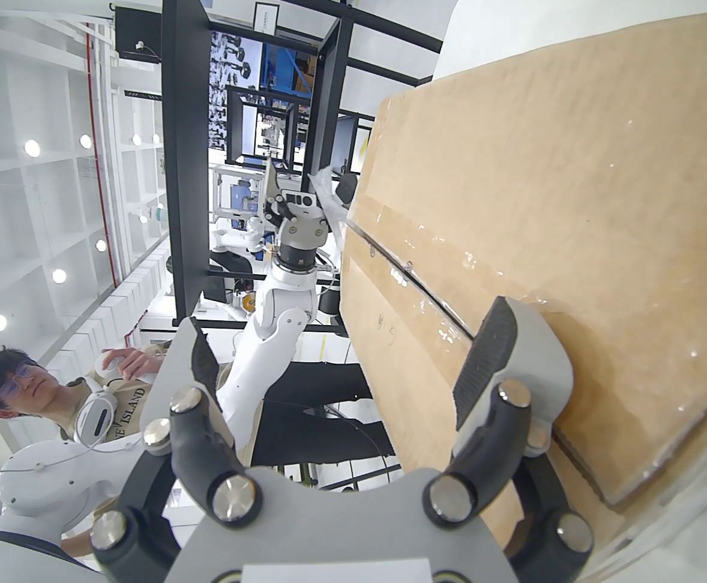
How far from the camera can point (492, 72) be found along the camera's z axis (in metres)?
0.135

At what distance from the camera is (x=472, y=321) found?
0.131m

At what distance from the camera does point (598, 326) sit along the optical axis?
0.267 ft

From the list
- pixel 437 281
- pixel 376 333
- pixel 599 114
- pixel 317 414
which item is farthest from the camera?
pixel 317 414

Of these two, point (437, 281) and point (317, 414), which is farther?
point (317, 414)

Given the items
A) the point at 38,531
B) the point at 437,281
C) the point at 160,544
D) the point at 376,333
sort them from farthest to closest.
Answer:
the point at 38,531, the point at 376,333, the point at 437,281, the point at 160,544

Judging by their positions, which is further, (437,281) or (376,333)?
(376,333)

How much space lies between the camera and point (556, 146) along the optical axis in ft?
0.332

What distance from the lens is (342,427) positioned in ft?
3.189

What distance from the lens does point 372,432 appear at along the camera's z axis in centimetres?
98.5

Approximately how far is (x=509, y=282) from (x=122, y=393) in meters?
1.077

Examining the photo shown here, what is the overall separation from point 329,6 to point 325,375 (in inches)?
39.15

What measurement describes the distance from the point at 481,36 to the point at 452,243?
1.365ft

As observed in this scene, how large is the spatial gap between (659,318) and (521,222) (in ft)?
0.179

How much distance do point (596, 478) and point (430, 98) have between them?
0.205m

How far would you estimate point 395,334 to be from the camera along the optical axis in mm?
206

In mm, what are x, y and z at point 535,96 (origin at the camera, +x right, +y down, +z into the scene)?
(73, -79, 112)

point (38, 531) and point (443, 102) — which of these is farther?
point (38, 531)

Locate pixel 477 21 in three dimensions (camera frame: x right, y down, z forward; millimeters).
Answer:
(173, -377, 382)

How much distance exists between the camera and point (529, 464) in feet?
0.239

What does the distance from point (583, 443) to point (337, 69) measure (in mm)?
755

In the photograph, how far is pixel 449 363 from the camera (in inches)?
5.78

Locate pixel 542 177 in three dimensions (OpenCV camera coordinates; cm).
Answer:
(7.0, -4.2, 10.5)
